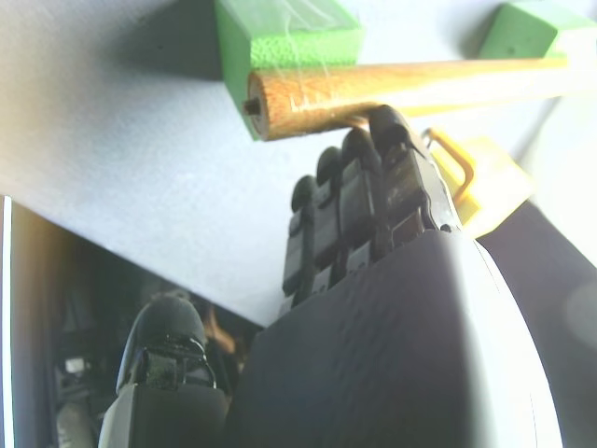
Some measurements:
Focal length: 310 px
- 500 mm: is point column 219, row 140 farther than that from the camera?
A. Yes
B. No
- B.
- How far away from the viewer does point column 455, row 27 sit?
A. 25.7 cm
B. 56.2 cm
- A.
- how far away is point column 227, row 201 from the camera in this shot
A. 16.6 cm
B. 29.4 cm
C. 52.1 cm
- B.
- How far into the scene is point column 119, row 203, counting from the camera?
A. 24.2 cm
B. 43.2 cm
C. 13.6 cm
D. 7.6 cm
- A.
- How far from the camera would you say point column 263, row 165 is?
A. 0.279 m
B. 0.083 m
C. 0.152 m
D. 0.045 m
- A.
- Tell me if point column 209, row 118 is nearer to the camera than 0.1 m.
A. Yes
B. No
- B.
